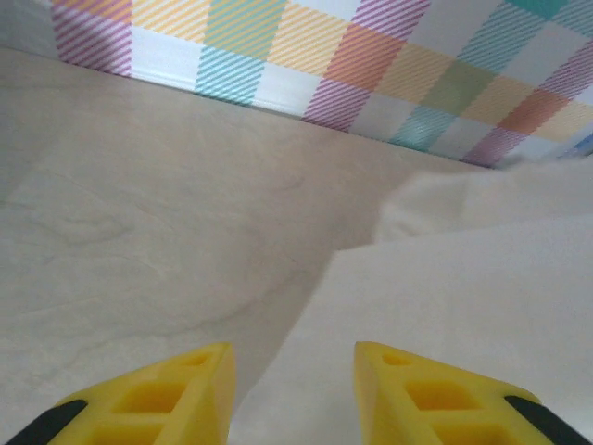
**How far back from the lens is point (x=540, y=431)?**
About 2.2 inches.

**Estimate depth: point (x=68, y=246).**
About 14.2 inches.

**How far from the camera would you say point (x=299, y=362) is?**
About 15.1 inches.

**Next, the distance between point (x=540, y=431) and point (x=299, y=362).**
About 13.8 inches.

